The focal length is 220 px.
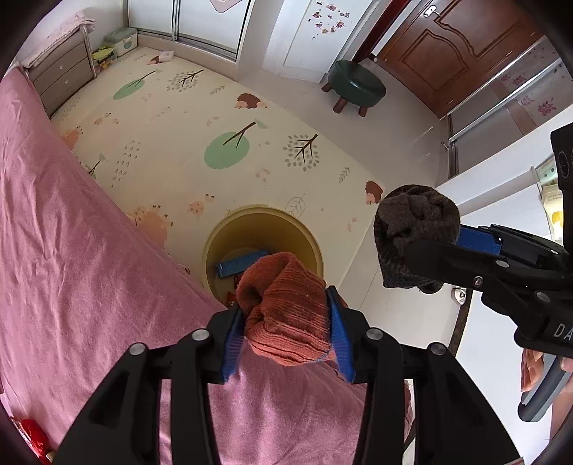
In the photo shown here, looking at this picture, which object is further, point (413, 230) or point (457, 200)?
point (457, 200)

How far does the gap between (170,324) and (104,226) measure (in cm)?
14.8

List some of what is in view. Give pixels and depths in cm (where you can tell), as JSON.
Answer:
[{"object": "green stool", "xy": [356, 85], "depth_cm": 89.6}, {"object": "patterned play mat", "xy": [214, 142], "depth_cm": 81.2}, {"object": "yellow bin", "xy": [308, 237], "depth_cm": 53.5}, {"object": "rolled orange sock", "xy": [286, 307], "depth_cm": 9.0}, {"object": "blue box", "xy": [237, 267], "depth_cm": 67.7}, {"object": "brown door", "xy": [458, 47]}]

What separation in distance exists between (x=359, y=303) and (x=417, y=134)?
138.6 centimetres

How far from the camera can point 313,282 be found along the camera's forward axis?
4.05 inches

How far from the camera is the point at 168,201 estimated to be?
0.70 m

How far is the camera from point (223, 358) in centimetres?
7.0

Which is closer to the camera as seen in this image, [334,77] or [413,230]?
[413,230]

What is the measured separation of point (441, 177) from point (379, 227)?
158.8 cm

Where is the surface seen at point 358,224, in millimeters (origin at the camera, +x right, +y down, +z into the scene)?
(304, -66, 916)

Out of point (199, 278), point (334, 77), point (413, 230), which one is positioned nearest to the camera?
point (413, 230)

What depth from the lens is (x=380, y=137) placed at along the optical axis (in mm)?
1170

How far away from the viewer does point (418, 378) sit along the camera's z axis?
5.7cm

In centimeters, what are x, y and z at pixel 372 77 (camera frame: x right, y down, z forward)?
(49.5, -95.0, 95.9)

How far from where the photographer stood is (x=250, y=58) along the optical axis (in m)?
0.87

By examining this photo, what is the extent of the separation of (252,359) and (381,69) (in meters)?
2.46

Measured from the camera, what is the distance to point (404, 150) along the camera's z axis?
1.22 meters

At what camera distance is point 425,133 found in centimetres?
141.0
